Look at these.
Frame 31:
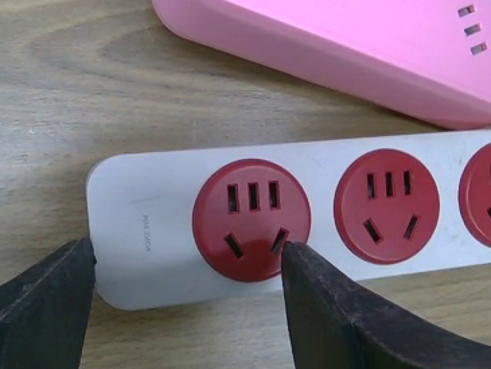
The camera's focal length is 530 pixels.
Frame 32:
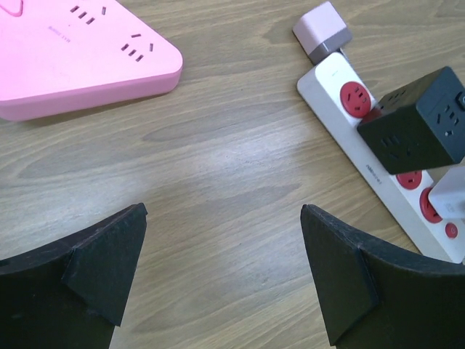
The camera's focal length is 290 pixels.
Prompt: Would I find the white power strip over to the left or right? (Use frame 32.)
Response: Right.

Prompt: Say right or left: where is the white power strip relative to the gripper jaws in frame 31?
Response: Left.

